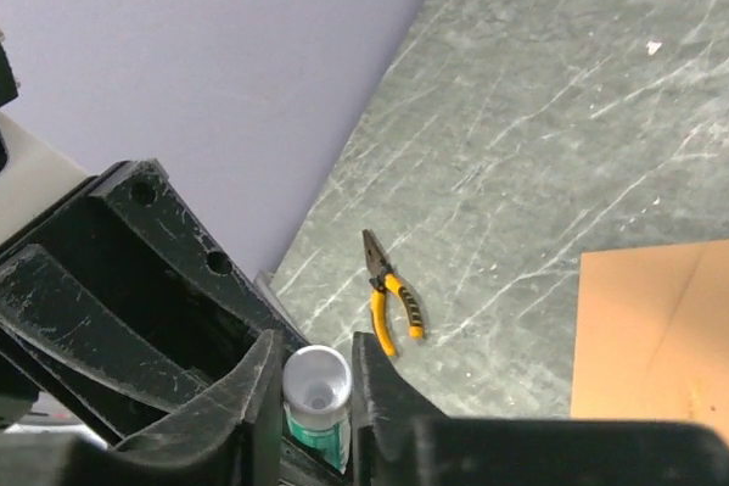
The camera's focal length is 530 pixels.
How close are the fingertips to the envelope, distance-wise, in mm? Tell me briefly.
The gap from the gripper tips to the envelope is around 321 mm.
